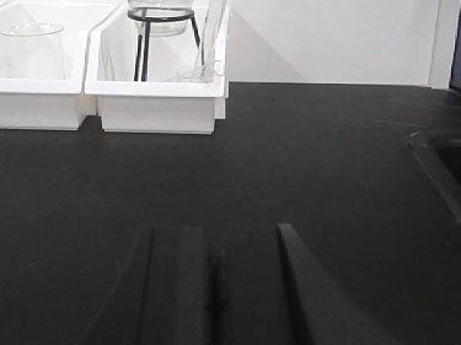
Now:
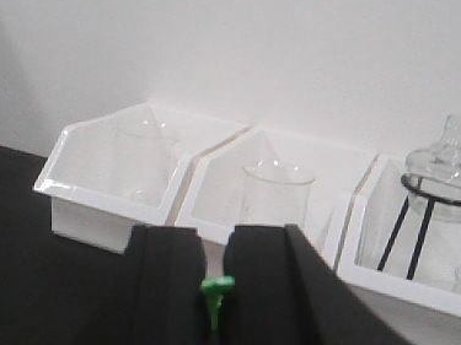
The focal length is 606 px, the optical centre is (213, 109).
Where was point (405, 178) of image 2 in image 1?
[129, 11]
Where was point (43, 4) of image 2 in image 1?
out of view
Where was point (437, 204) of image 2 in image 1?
[153, 23]
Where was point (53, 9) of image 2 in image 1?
out of view
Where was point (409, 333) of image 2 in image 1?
[149, 121]
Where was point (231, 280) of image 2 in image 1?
on the gripper
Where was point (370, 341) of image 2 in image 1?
on the gripper
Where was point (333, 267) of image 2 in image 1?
[82, 86]
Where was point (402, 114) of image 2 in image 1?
out of view
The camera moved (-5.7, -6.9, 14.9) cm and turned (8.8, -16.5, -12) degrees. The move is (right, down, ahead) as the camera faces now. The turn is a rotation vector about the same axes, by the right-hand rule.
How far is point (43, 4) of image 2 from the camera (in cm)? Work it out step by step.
Match in image 1: out of view, so can't triangulate
Depth by eye ≈ 87.0 cm
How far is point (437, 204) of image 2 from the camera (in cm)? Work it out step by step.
Match in image 1: (153, 23)
Lens distortion: small
With the camera's turn undone = (153, 23) rotated by (-8.8, 16.5, 12) degrees = (338, 124)
Shift in x = 338 - 437 = -99 px
Pixels from centre = 338 - 213 = 125 px
Depth = (focal length * move right - pixels from centre * move ahead) / shift = (606 * (-5.7) - 125 * 14.9) / (-99) = (-3454.2 - 1862.5) / (-99) = -5316.7 / (-99) = 53.7 cm
